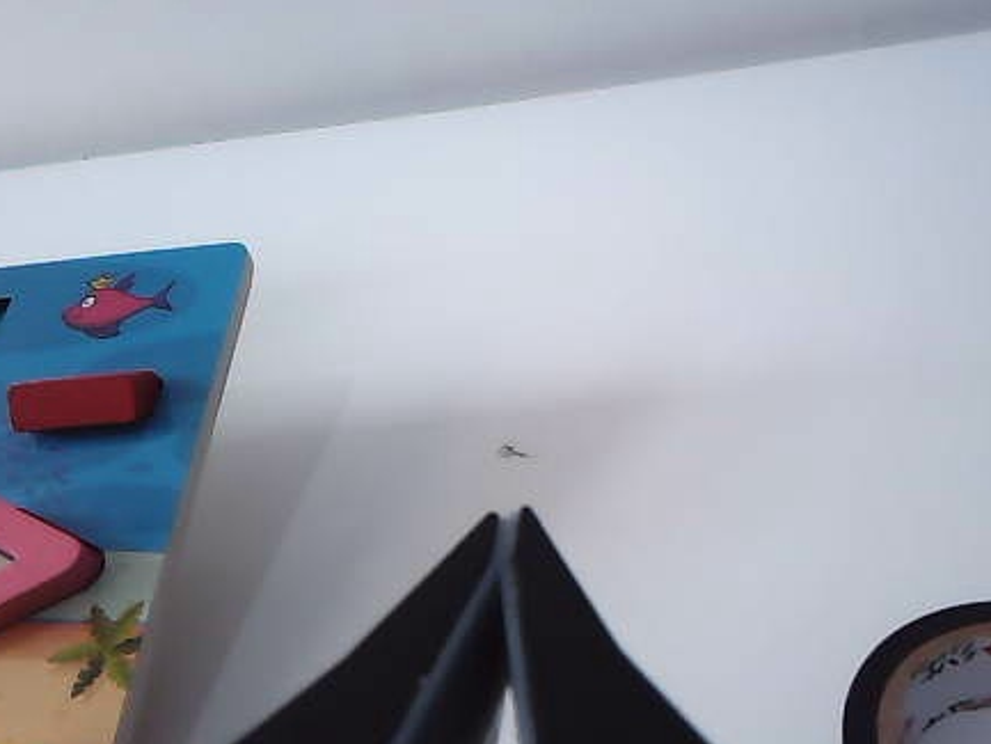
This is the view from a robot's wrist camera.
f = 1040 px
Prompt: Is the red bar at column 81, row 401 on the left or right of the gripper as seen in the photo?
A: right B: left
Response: B

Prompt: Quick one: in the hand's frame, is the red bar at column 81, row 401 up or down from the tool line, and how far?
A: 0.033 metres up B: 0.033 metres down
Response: B

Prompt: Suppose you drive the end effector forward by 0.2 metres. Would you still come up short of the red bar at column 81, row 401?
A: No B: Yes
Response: A

